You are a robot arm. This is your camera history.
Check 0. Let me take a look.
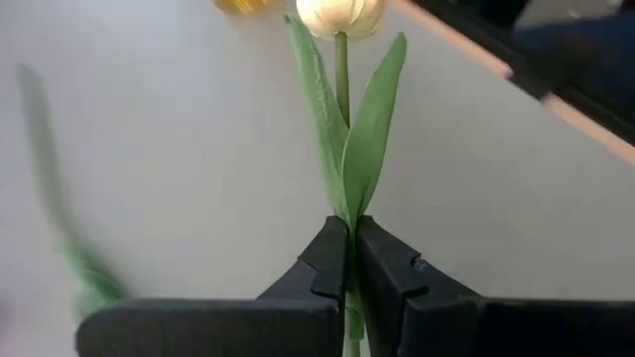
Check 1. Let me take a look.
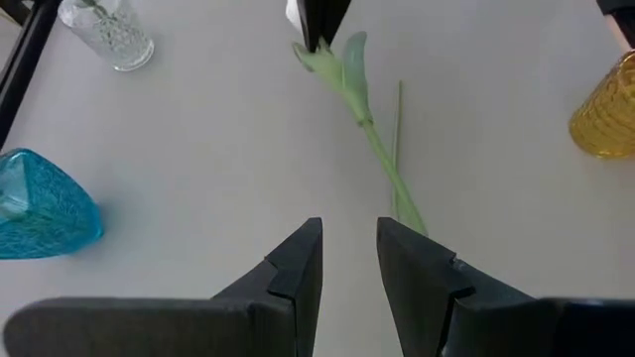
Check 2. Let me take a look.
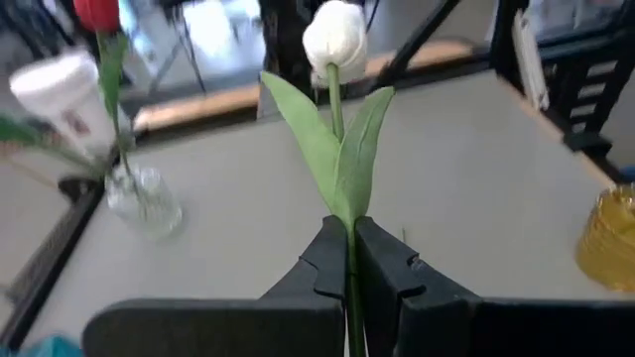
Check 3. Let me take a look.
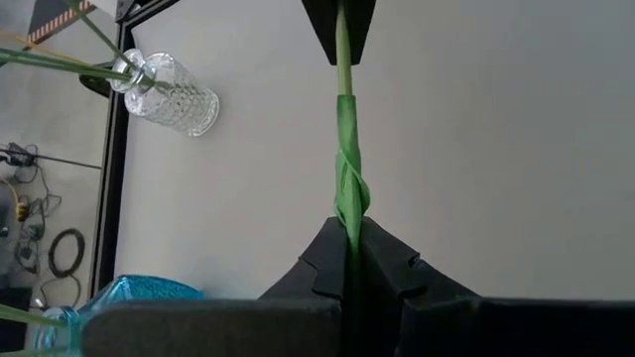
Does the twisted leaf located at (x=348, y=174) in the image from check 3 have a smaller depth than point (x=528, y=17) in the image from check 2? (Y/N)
Y.
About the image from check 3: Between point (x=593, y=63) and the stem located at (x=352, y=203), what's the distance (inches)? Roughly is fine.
10
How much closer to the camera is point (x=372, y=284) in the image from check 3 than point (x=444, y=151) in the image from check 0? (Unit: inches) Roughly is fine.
4
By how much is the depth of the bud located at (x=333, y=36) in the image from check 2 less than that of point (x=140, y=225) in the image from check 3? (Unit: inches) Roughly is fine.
10
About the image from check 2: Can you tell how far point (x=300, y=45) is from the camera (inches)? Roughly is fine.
20
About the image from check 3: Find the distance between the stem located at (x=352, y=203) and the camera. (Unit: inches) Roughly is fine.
4
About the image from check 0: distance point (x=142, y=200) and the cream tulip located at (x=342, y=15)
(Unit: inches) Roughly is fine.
7
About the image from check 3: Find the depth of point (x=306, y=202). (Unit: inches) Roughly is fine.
12
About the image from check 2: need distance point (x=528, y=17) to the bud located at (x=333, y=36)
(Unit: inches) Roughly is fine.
20
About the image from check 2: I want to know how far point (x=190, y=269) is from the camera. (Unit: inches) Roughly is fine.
16
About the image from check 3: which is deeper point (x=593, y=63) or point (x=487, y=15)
point (x=487, y=15)
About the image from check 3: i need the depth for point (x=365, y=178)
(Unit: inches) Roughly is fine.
11
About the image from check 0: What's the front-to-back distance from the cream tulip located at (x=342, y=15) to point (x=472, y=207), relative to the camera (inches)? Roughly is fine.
2
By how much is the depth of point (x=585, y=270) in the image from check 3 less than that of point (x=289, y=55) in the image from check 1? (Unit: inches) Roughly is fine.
7
